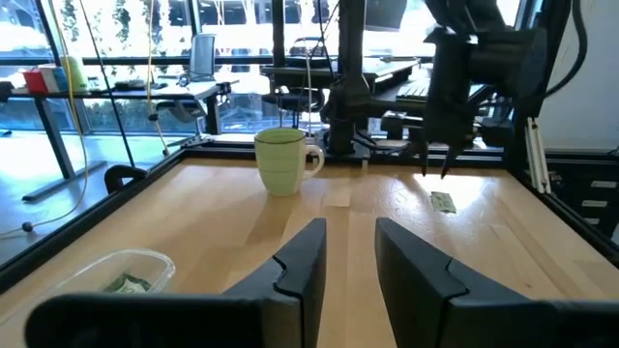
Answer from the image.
**How far away does the spot at (47,112) sit from the point where this was shot, in metres? Roughly is fine.**
2.2m

**Tell me the distance between the spot at (47,67) and the spot at (61,28). Answer in metres. Roughly is fine.**
1.6m

**how much deeper in the frame is the spot at (344,43) than the spot at (134,285)
Answer in metres. Roughly is fine.**
0.3m

**Not the pixel distance, the real one: how far is the spot at (134,285) from the spot at (47,112), in metres? Roughly is fine.**
2.6m

**The spot at (61,28) or the spot at (456,118), which one's closer?**
the spot at (456,118)

